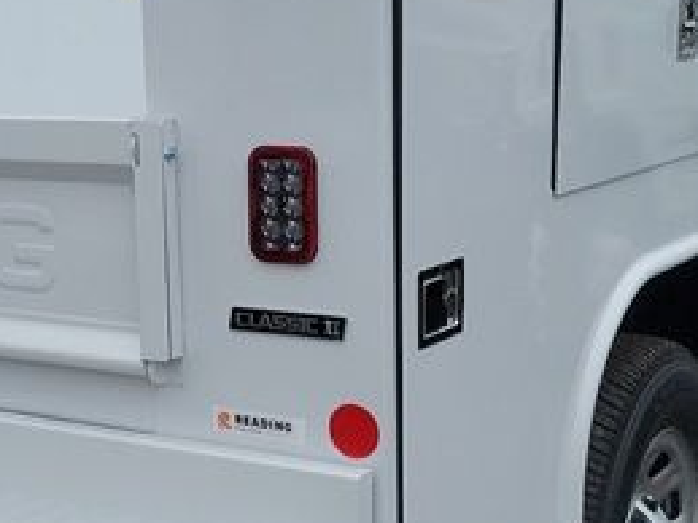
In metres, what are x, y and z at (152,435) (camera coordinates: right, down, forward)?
(-0.33, 0.29, 2.63)

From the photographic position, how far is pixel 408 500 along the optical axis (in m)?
2.47

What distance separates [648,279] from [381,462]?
1.07 meters

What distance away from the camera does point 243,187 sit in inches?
96.8

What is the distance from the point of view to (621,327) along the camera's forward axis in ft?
11.6

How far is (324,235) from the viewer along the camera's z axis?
2.40 m

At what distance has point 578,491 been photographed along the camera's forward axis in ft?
9.94

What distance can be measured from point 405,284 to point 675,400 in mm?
1215

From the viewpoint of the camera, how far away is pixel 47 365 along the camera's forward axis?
2699 millimetres

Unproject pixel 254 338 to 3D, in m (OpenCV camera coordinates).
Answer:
(-0.15, 0.12, 2.49)

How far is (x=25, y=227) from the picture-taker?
8.84ft

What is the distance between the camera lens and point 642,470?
3351 mm

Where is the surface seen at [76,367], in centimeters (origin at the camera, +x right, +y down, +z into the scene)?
(-46, 18, 266)

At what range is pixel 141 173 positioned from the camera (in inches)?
98.5
